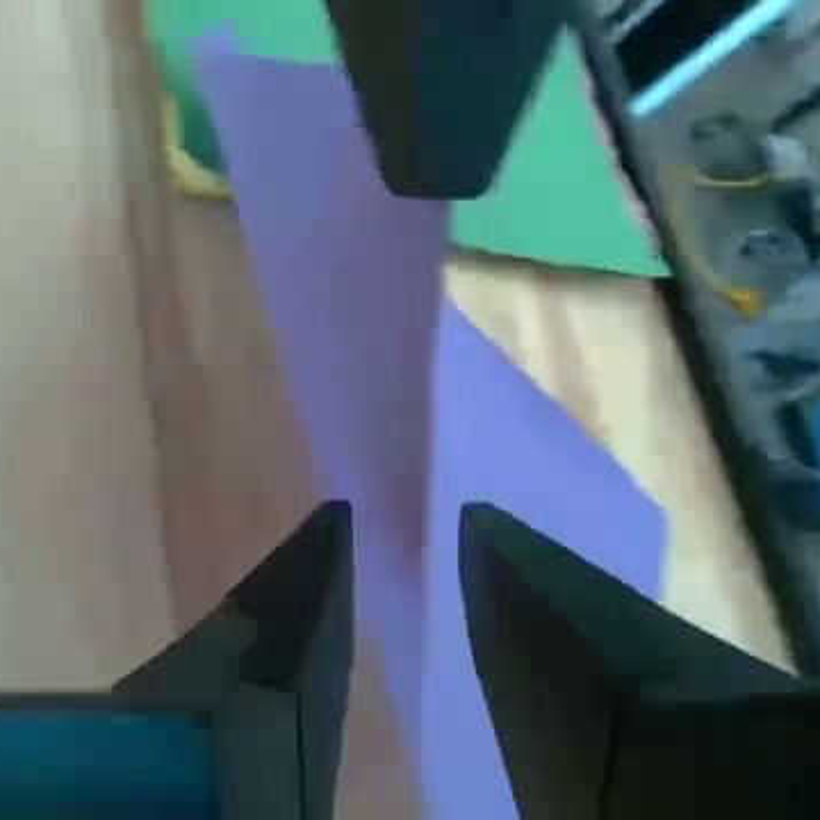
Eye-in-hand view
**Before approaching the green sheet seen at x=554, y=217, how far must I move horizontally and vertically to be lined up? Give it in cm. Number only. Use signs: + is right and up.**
[10.1, 1.5]

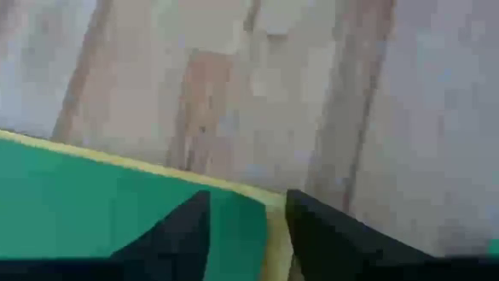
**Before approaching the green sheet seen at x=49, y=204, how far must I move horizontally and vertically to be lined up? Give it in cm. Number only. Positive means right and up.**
[-9.9, -1.4]

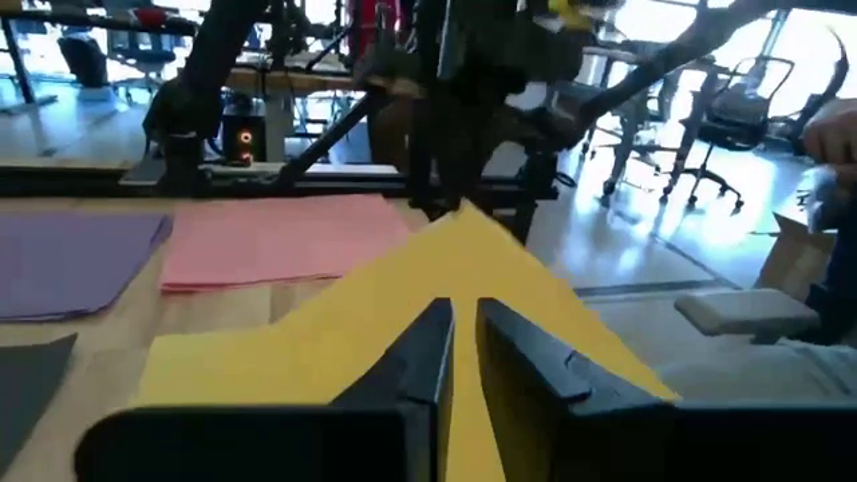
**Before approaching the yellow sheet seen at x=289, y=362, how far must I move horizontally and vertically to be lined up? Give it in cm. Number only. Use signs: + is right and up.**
[-13.3, -16.7]

